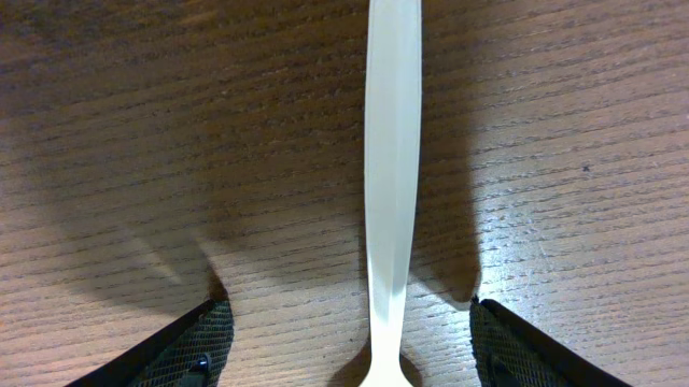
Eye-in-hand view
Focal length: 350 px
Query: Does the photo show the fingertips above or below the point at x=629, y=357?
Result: Above
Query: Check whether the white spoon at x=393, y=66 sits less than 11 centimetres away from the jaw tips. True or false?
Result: True
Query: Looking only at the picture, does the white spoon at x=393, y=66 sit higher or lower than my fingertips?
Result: Higher
